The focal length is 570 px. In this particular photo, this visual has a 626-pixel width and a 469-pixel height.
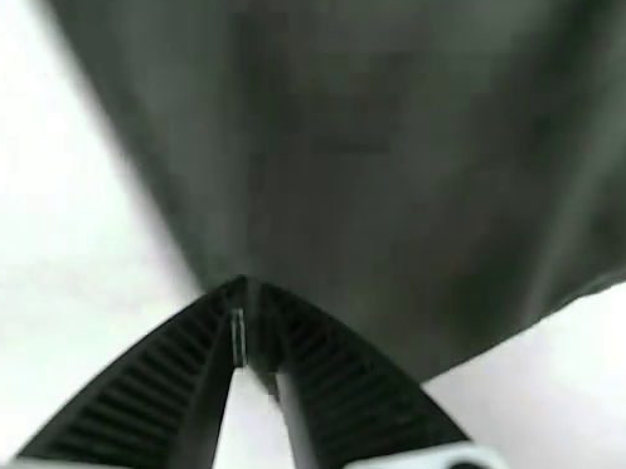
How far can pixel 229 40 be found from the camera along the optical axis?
0.444 ft

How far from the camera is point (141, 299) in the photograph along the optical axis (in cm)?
15.9

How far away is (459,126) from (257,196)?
0.176 ft

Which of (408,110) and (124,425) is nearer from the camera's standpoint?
(124,425)

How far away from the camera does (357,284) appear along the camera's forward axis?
6.07 inches

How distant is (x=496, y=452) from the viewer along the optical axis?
17.6cm

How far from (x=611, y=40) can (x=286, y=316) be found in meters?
0.102

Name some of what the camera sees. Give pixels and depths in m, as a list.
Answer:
- dark shirt (389, 138): 0.144 m

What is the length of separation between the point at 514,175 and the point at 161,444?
0.357 feet

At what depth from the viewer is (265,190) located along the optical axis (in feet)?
0.479

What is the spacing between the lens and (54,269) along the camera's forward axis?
0.156 m

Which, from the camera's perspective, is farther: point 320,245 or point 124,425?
point 320,245

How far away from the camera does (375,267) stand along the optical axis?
15.3 cm

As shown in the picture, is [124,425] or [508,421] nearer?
[124,425]

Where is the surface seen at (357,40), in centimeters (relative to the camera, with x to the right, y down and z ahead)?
(1.1, -4.7, 13.7)

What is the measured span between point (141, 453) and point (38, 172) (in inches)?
3.66

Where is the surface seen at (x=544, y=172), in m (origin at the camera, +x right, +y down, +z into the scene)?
(0.059, -0.016, 0.150)

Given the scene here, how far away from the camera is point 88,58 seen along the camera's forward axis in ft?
0.443
